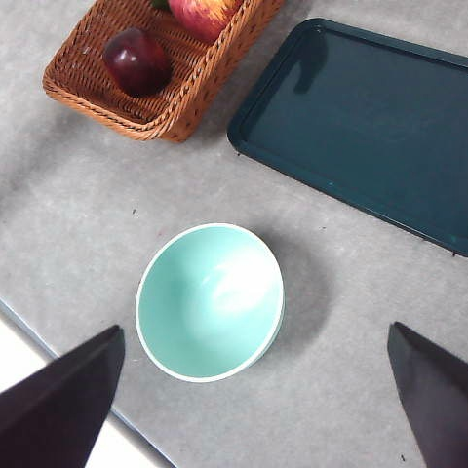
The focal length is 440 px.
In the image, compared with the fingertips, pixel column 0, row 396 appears lower.
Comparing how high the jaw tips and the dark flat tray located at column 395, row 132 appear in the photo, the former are lower.
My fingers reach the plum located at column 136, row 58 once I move 121mm left, 75mm up and 377mm forward.
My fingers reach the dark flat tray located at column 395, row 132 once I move 121mm right, 15mm up and 287mm forward.
